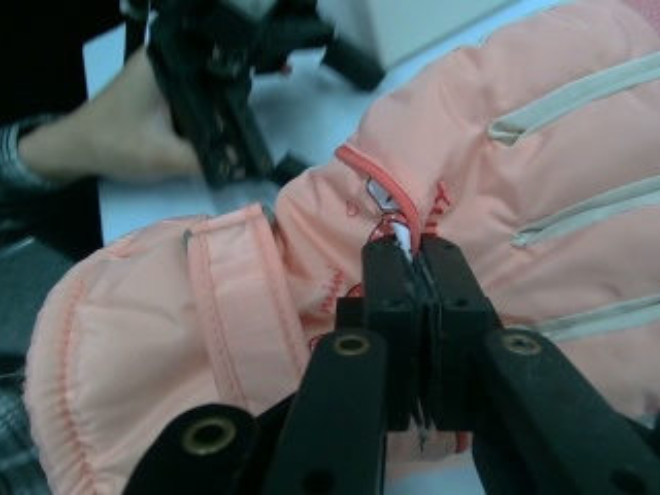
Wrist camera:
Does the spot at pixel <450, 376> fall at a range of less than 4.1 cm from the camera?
no
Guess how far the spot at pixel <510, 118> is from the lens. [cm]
About 12.7 cm.
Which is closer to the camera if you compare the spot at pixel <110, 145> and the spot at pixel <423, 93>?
Going with the spot at pixel <423, 93>.
